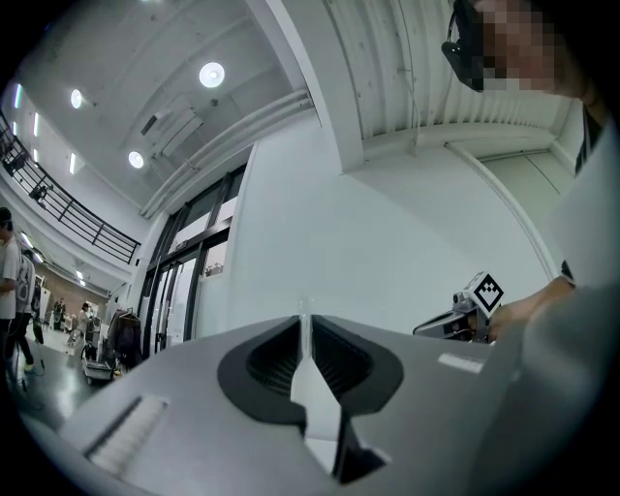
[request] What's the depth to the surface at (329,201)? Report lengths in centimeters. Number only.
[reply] 108.4
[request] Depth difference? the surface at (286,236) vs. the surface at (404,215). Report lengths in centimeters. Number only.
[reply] 23.6
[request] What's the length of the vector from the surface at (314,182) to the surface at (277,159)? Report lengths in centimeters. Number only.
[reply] 91.3
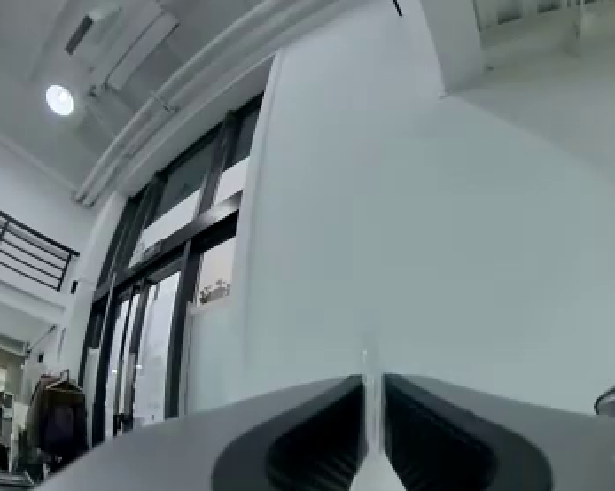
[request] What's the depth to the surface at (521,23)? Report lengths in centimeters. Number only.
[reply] 81.1
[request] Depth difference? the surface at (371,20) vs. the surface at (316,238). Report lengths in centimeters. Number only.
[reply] 87.7
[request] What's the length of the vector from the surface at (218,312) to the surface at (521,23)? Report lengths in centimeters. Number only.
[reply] 243.8
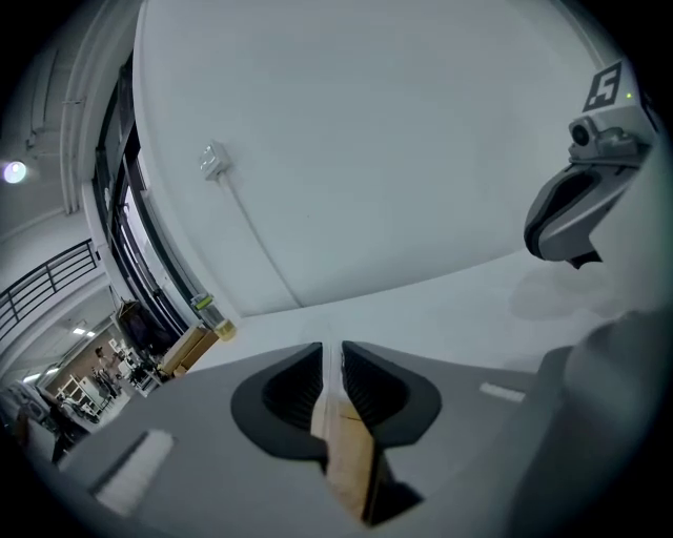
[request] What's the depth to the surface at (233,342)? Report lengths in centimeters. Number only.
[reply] 43.6
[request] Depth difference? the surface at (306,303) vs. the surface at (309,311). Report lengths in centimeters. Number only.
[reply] 9.4
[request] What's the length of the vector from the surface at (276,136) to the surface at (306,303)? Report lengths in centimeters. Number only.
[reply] 48.4
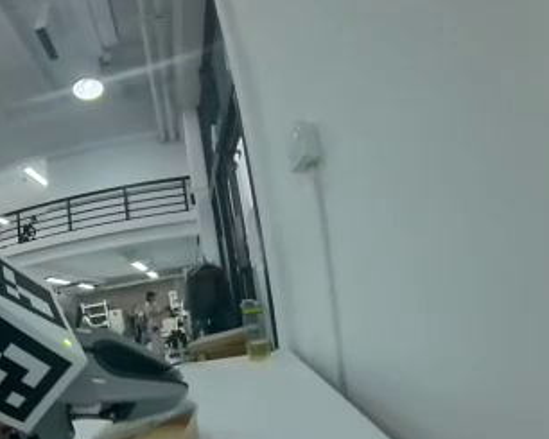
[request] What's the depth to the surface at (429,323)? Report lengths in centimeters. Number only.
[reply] 31.7
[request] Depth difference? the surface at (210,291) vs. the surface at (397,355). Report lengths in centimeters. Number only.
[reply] 285.9
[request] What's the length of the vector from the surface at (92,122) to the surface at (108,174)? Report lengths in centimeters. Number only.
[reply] 114.8
